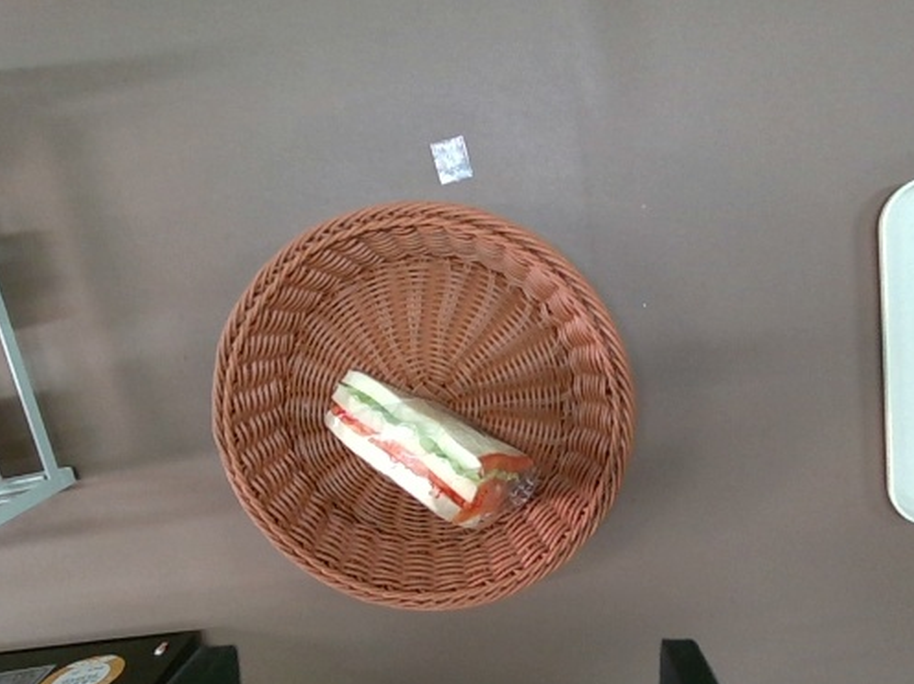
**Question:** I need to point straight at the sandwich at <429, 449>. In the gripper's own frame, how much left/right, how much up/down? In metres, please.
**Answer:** 0.030 metres left, 0.033 metres down

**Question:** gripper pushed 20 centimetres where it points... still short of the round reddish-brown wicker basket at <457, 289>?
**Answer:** Yes

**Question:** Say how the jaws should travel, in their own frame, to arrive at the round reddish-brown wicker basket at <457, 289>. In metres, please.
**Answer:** 0.016 metres left, 0.066 metres up, 0.374 metres forward

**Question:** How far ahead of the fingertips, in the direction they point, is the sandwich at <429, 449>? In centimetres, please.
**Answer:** 29.0 centimetres

